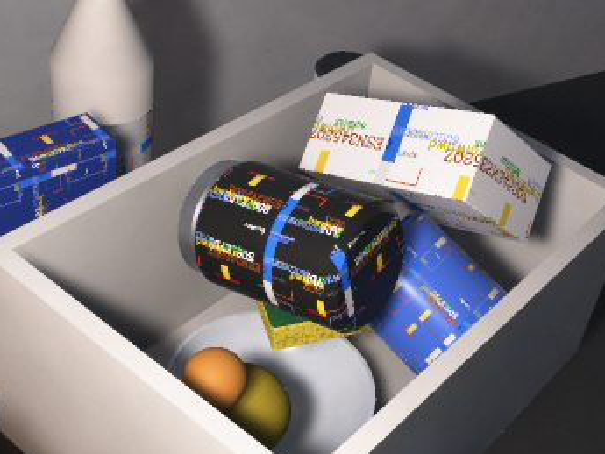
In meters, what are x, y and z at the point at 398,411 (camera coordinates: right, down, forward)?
(0.053, 0.101, 0.543)

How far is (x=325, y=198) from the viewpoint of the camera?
608mm

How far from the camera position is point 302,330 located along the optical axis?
0.739m

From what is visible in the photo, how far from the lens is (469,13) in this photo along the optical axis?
1.462m

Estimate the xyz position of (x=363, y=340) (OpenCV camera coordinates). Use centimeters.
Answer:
(5.0, 9.3, 81.4)

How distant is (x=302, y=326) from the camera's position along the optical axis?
0.736 metres

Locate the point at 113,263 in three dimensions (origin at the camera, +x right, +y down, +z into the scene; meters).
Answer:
(-0.129, 0.025, 0.694)

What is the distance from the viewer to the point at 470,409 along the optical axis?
64.4 cm

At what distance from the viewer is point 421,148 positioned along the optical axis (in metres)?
0.676

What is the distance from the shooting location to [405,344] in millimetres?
675

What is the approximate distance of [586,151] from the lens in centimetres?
107.5

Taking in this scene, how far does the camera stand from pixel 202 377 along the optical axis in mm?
601
